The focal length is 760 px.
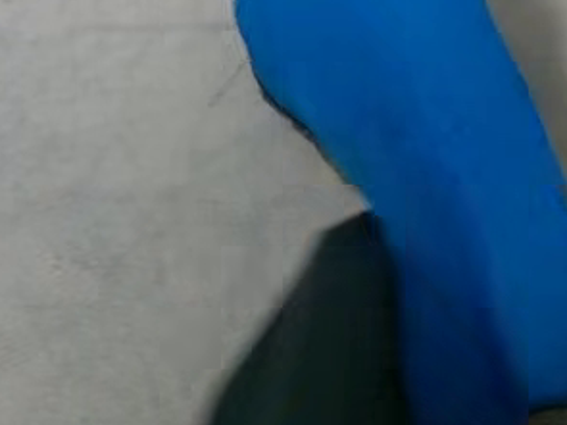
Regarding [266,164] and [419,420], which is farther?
[266,164]

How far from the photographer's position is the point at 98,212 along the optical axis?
12.5 centimetres

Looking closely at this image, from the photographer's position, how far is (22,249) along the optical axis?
0.12 meters

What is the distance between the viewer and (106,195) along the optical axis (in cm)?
12.6

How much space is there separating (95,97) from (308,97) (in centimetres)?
4.6

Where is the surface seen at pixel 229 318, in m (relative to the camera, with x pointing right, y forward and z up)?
(-0.007, 0.115, -0.015)

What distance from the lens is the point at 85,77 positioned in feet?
0.45

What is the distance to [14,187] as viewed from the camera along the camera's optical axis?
0.423 feet

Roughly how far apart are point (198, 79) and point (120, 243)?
31mm

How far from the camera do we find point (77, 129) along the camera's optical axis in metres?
0.13

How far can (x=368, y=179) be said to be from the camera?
95 millimetres

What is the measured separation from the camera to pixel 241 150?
0.12 m

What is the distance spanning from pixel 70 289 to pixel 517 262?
0.07m

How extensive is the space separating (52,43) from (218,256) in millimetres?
53

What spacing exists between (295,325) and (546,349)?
2.7 centimetres

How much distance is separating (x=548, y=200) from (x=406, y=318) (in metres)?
0.02

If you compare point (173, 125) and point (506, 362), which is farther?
point (173, 125)

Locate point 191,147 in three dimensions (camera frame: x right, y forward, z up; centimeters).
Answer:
(-1.5, 12.7, 1.1)

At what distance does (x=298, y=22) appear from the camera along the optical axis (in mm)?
104

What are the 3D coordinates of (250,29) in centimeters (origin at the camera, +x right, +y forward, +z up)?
(-0.5, 10.9, 2.6)
